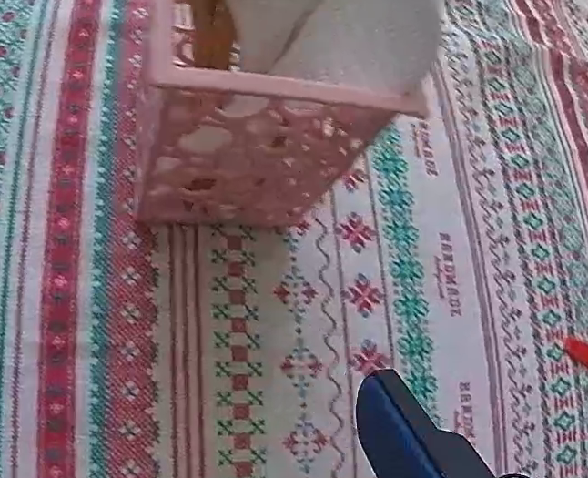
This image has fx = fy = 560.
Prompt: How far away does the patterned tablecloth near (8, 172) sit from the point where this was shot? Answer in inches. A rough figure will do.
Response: 8 in

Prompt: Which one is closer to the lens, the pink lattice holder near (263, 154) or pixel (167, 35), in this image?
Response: Pixel (167, 35)

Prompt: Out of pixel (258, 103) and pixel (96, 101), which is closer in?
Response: Pixel (258, 103)

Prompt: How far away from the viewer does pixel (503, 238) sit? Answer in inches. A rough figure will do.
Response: 11 in

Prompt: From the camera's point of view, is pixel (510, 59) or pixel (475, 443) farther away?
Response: Pixel (510, 59)

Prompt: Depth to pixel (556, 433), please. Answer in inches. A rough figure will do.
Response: 10 in

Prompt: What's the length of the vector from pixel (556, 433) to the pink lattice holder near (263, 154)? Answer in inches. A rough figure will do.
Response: 8 in

